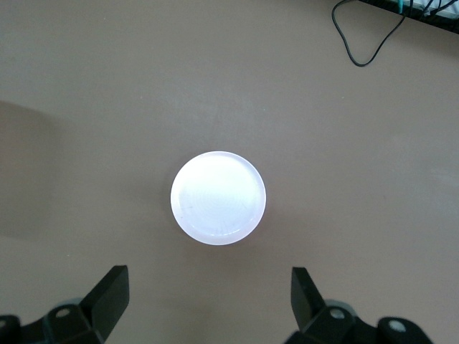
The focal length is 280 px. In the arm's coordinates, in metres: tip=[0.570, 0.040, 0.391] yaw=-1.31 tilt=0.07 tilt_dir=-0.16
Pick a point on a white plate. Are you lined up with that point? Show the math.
White plate: pixel (217, 193)
Spot straight below the gripper: (218, 192)
Gap right in the image ≈ -0.001 m
Gap up in the image ≈ -0.002 m
Image right, in the arm's axes = (cos(yaw), sin(yaw)) = (cos(-1.31), sin(-1.31)) = (0.258, -0.966)
Image up, in the arm's axes = (-sin(yaw), cos(yaw)) = (0.966, 0.258)
Move = gap right × image right + gap up × image up = -0.001 × (0.258, -0.966) + (-0.002) × (0.966, 0.258) = (-0.002, 0.000) m
New position = tip + move = (0.570, 0.040) + (-0.002, 0.000) = (0.568, 0.040) m
Distance to move = √((-0.002)² + 0.000²) = 0.002 m
Lined up (within 0.02 m)? 0.002 < 0.02, so yes
